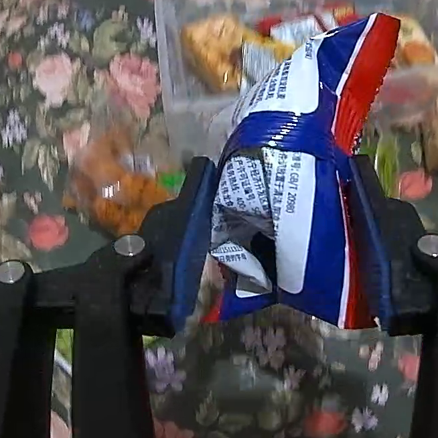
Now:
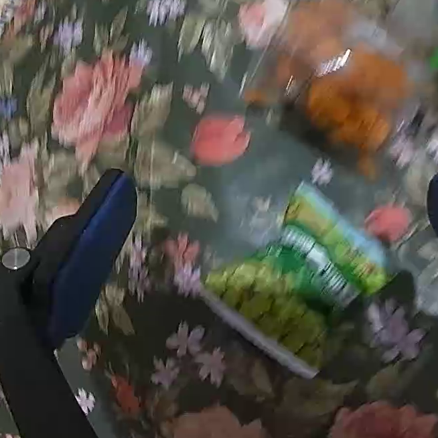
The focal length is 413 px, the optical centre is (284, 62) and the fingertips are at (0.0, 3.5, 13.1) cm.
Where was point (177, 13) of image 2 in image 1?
[21, 139]
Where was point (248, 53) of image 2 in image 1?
[66, 171]
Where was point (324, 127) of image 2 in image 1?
[108, 226]
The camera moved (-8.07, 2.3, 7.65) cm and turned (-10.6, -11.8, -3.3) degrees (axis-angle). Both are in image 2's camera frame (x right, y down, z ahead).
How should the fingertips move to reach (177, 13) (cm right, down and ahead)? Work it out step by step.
Same point in image 1: (21, 139)
Lens distortion: too large to triangulate
Depth ≈ 22.2 cm
Right of the camera ≈ -5.9 cm
Down from the camera ≈ -2.7 cm
From the fingertips = (right, down, depth) - fingertips = (-5.9, -2.7, 22.2) - (0.0, 3.5, 13.1) = (-5.9, -6.2, 9.1) cm
Between the fingers? no
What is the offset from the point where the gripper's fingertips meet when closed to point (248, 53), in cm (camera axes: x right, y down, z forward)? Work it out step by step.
Same point in image 1: (66, 171)
Lens distortion: too large to triangulate
Depth ≈ 21.7 cm
Right of the camera = (x - centre x) × depth / focal length = (248 - 284) × 21.7 / 413 = -1.9 cm
Down from the camera = (y - centre y) × depth / focal length = (53 - 62) × 21.7 / 413 = -0.5 cm
From the fingertips = (right, down, depth) - fingertips = (-1.9, -0.5, 21.7) - (0.0, 3.5, 13.1) = (-1.9, -4.0, 8.6) cm
Between the fingers? no
